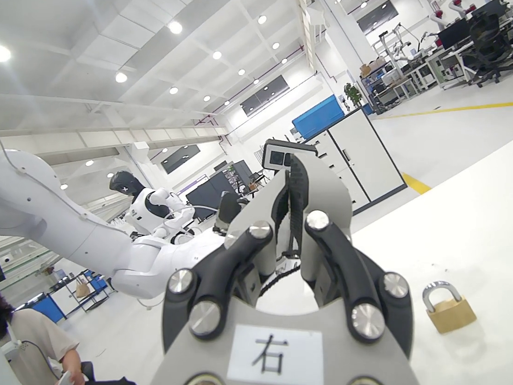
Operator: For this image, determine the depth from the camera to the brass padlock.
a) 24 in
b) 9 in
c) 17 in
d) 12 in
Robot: b) 9 in
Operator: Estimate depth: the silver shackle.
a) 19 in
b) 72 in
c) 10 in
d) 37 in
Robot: c) 10 in
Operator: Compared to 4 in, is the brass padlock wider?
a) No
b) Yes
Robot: a) No
